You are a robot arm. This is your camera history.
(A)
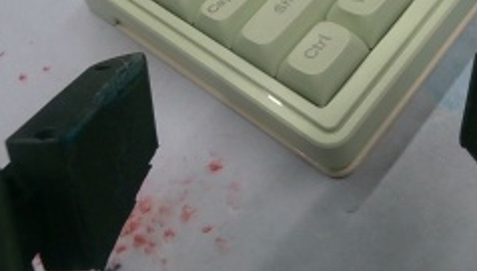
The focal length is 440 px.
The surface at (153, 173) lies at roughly 157 mm from the camera.
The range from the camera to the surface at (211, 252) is 137 mm.
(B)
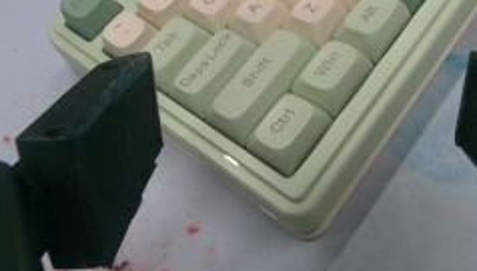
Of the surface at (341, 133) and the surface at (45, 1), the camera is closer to the surface at (341, 133).
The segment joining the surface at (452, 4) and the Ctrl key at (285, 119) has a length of 71 mm.
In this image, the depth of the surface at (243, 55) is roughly 149 mm.
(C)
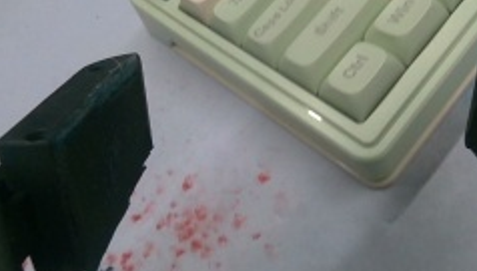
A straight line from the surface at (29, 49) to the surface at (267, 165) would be 184 mm long.
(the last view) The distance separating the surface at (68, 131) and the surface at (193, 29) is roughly 104 mm.
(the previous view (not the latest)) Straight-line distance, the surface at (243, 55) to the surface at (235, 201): 52 mm.
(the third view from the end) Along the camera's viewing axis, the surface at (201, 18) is 141 mm out.
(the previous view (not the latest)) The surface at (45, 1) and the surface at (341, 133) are 204 mm apart.
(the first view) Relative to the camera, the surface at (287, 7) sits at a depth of 129 mm.
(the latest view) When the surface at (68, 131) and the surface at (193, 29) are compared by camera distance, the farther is the surface at (193, 29).
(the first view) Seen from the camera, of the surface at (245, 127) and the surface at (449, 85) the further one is the surface at (245, 127).
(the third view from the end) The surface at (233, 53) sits 136 mm from the camera.
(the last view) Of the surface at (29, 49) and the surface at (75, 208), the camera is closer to the surface at (75, 208).
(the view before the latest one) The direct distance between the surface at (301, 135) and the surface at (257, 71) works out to 28 mm.
